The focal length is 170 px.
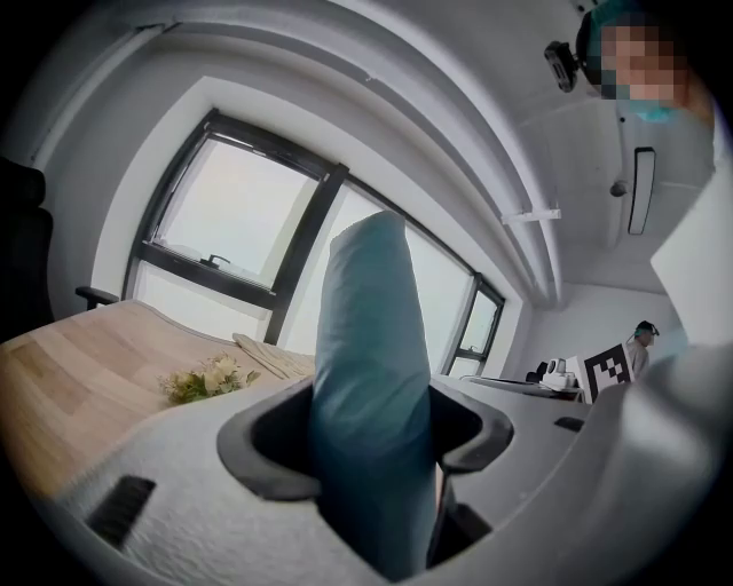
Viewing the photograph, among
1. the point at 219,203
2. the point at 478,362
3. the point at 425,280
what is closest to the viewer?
the point at 219,203

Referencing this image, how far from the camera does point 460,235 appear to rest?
3.895 feet

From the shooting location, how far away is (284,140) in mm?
773

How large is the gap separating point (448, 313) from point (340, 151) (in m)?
1.64

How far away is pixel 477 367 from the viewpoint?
214.0 cm

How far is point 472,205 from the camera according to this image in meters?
1.13

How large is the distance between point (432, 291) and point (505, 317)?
152.0cm

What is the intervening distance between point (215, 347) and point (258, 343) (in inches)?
6.34

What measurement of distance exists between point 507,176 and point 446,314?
128.6 centimetres

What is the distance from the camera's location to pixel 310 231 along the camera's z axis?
90.0 cm

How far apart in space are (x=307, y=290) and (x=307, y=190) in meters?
0.61

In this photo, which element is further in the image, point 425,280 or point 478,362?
point 478,362

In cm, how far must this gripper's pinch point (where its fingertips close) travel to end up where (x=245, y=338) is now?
68.9

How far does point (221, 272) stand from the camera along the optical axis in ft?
2.49

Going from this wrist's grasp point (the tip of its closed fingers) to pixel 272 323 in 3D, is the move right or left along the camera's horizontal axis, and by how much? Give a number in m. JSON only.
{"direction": "left", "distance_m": 0.516}

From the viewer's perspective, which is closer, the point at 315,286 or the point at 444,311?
the point at 315,286

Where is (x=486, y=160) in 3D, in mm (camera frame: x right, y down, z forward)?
(665, -725, 706)

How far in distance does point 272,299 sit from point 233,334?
32.1 centimetres

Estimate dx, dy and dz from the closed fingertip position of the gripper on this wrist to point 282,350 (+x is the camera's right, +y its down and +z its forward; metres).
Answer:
(-0.352, 0.192, 0.540)

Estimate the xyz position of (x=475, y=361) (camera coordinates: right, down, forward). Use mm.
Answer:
(1540, 982, 2093)

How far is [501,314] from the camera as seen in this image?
2.11 metres

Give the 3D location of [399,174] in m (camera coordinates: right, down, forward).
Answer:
(0.185, -0.653, 0.848)

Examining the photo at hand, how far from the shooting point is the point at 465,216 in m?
1.10

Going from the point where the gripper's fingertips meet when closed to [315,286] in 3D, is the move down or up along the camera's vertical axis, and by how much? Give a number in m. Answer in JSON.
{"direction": "up", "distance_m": 0.082}

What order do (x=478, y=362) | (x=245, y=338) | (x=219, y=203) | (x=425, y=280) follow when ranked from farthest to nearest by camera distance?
(x=478, y=362) > (x=425, y=280) > (x=219, y=203) > (x=245, y=338)

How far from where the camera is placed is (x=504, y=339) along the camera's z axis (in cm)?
196.1

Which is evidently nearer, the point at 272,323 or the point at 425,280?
the point at 272,323
